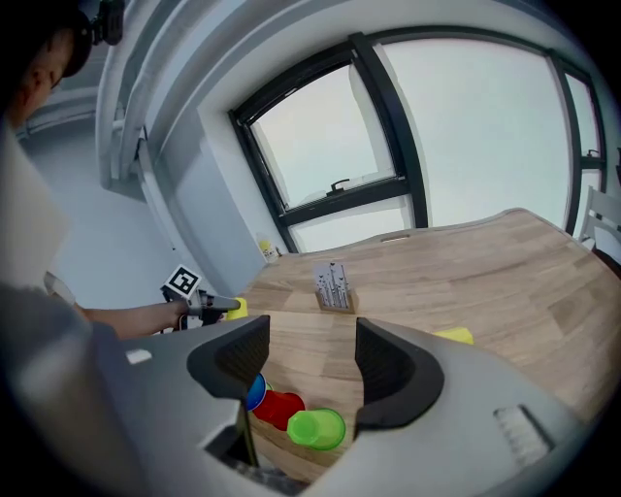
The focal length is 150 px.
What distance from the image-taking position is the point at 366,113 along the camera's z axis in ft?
2.014

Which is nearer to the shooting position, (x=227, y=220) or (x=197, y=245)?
(x=227, y=220)

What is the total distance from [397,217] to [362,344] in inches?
36.36

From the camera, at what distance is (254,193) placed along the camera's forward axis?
2.978 feet

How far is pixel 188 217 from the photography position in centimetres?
104.5

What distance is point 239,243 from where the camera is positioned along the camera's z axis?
918 millimetres

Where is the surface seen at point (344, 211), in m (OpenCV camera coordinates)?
(0.206, -0.221, 0.912)

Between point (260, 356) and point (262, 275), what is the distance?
0.699m

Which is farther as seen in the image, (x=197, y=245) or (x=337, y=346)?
(x=197, y=245)

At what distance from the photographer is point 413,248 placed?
17.57 inches

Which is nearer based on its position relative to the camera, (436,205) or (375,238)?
(375,238)

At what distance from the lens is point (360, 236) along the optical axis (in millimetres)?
969

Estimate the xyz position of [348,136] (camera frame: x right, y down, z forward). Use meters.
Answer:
(0.207, -0.630, 0.716)

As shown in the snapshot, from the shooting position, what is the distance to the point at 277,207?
102.0cm

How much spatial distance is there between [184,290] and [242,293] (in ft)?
1.330

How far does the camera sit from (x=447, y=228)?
44.9 cm

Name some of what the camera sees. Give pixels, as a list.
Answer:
- green cup (315, 428)

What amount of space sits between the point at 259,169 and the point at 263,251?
22.91 inches
